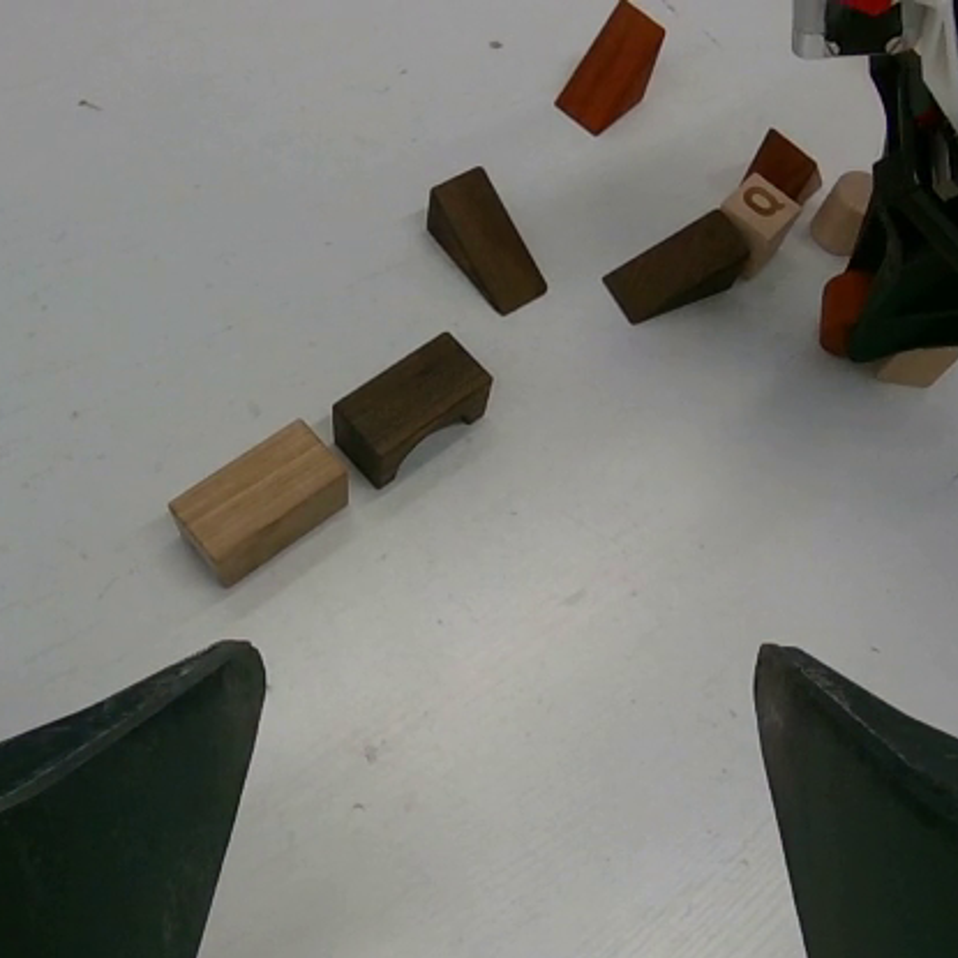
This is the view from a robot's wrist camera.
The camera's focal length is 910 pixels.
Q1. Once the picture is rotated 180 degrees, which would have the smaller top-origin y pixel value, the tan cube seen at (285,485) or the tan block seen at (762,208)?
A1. the tan cube

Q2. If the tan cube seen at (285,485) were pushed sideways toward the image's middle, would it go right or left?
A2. right

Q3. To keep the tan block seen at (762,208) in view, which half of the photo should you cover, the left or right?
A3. left

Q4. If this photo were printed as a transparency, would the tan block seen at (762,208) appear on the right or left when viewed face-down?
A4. left

